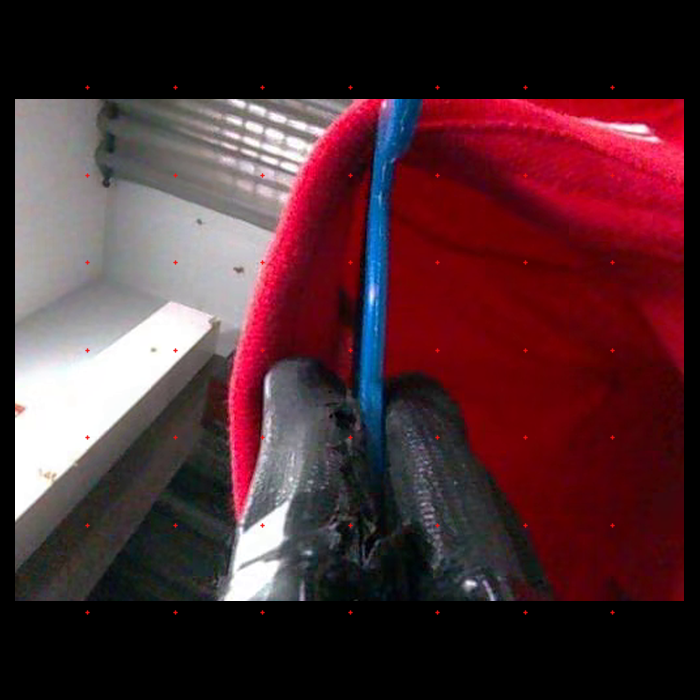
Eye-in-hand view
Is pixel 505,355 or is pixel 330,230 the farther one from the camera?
Pixel 505,355.
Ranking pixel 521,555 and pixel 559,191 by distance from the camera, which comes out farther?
Pixel 559,191.
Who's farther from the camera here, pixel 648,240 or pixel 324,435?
Pixel 648,240.
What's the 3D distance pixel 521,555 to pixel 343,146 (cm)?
Approx. 6.7 cm.
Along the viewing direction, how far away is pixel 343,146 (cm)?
Approx. 8.8 cm.
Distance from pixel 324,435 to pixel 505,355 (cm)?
Approx. 9.3 cm.
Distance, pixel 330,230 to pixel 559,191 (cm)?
Approx. 4.2 cm.
